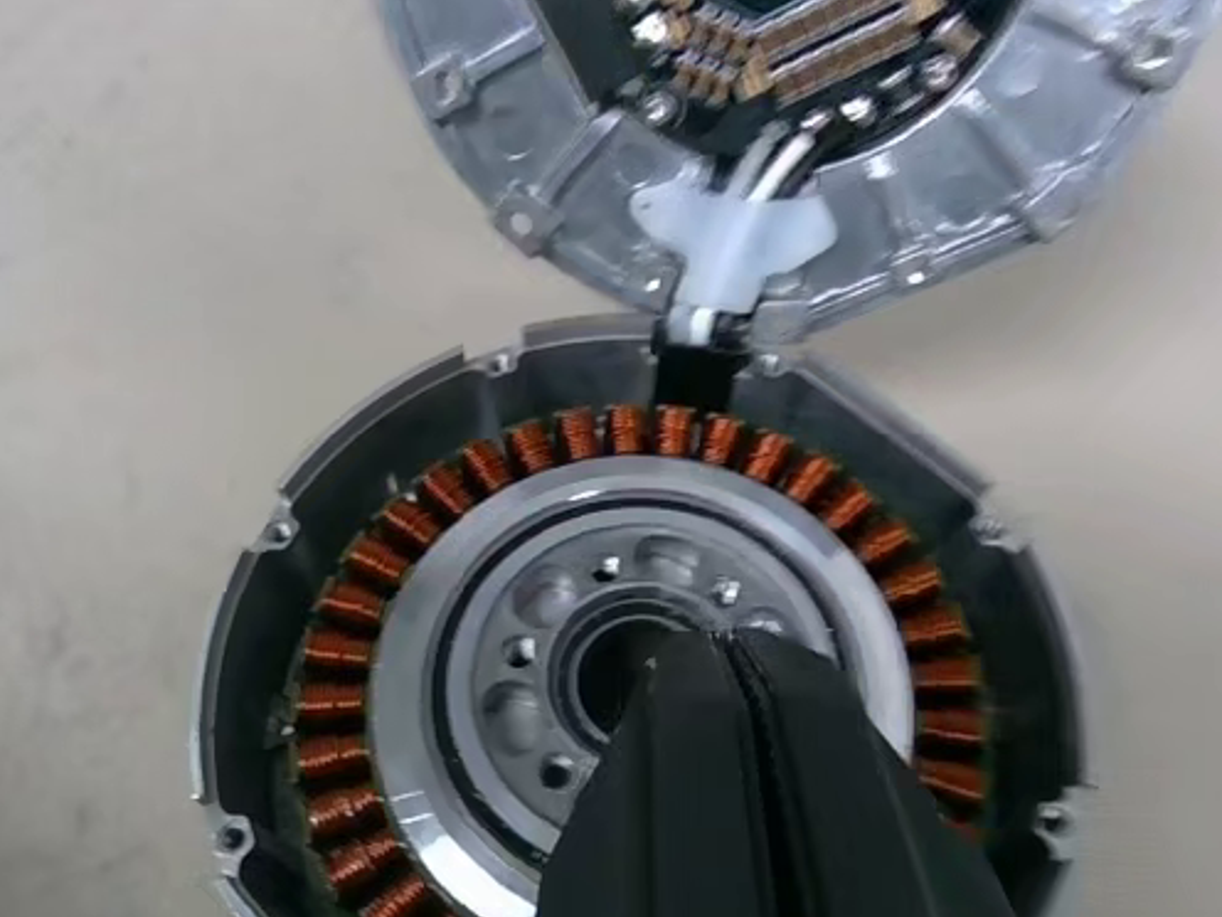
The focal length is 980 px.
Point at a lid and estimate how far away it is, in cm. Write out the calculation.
Pixel: (777, 144)
Opposite edges: (444, 151), (1122, 151)
Size in pixels = 1122 − 444 = 678 px
Actual size ≈ 7.9 cm
Depth = focal length × actual size / size in pixels = 980 × 7.9 / 678 = 11.4 cm
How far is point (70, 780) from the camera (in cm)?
12.5
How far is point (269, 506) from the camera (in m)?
0.144
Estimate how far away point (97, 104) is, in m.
0.181
